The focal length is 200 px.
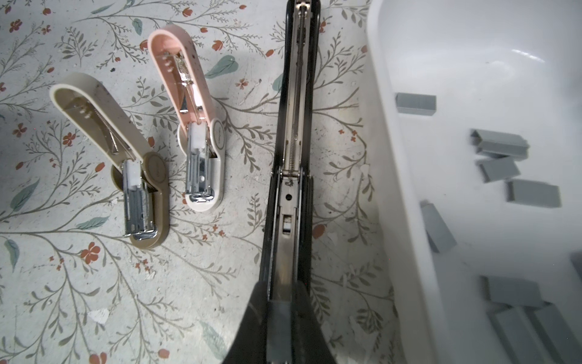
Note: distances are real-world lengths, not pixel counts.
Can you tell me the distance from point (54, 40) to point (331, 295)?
362 mm

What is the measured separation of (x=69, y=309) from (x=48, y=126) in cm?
15.9

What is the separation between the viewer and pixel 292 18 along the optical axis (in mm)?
157

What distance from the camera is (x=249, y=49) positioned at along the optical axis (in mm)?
190

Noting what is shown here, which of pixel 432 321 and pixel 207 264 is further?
pixel 207 264

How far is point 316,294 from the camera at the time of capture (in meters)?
0.14

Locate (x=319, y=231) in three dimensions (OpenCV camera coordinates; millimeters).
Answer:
(28, 37, 146)

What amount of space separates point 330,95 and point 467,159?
0.11 meters

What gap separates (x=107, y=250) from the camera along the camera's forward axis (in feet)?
0.52

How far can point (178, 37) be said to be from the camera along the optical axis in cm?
11.4

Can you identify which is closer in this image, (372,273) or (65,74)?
(372,273)

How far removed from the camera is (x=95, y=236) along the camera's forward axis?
0.536 feet

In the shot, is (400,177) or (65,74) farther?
(65,74)

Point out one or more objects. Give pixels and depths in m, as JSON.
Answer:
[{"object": "tray", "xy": [396, 189], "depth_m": 0.088}, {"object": "metal channel", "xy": [285, 252], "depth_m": 0.119}]

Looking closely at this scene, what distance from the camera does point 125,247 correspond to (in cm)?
15.9

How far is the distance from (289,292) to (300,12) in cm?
18.4

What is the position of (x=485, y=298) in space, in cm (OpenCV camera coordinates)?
(12.5, 6.9, 12.3)

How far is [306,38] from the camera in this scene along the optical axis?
15.3cm
